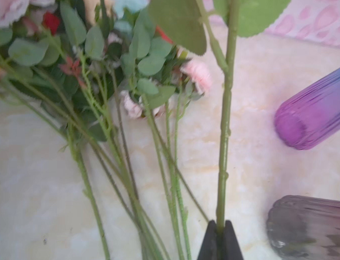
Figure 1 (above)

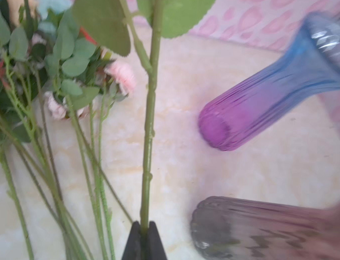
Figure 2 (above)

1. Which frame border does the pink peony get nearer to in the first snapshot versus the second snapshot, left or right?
right
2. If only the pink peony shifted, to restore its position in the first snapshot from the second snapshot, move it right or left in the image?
right
